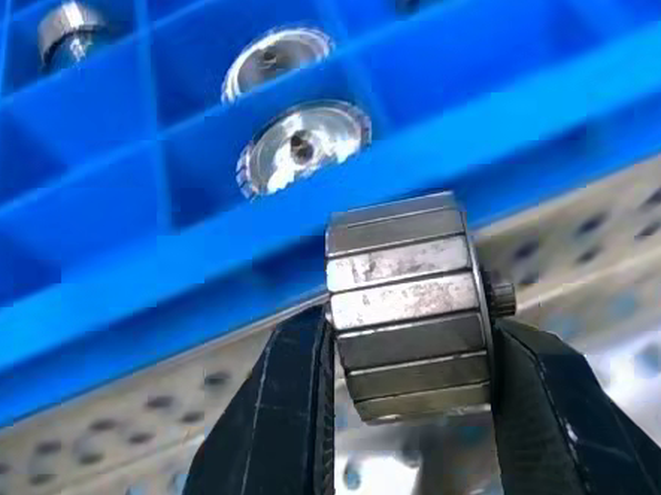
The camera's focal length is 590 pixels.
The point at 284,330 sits 8.6 centimeters from the camera.
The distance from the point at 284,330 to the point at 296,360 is 0.8 centimeters.
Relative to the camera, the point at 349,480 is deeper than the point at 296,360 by 5.6 centimeters.
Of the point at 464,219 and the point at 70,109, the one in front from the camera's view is the point at 464,219.
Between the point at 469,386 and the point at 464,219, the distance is 2.6 centimeters.
